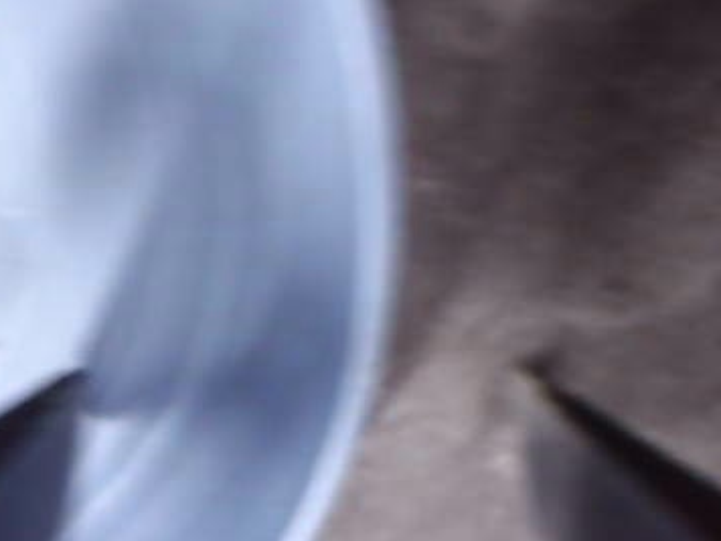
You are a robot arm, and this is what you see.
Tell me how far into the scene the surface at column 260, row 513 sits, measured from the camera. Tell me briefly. The surface at column 260, row 513 sits about 13.1 centimetres away.
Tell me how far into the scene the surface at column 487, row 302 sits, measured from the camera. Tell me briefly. The surface at column 487, row 302 sits about 13.3 centimetres away.
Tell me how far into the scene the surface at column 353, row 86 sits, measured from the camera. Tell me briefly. The surface at column 353, row 86 sits about 11.9 centimetres away.
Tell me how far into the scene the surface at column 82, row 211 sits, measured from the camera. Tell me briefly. The surface at column 82, row 211 sits about 12.8 centimetres away.
